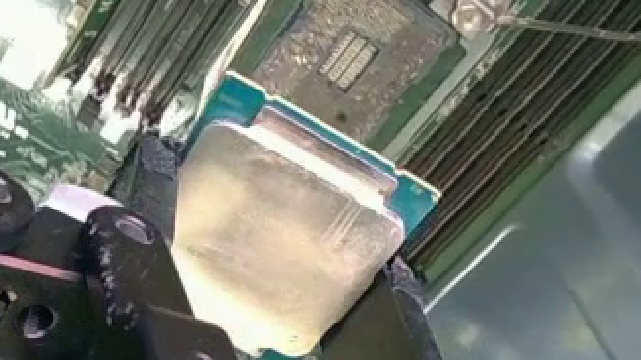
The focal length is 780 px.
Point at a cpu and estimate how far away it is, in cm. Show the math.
Location: (288, 213)
Opposite edges: (177, 173), (368, 286)
Size in the image = √((368 - 177)² + (286 - 173)²) = 222 px
True size ≈ 4.2 cm
Distance = focal length × true size / size in the image = 780 × 4.2 / 222 = 14.8 cm
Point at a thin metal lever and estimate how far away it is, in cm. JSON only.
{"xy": [602, 32], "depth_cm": 25.9}
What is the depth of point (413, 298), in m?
0.14
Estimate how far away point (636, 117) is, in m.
0.28
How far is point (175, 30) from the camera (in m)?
0.27
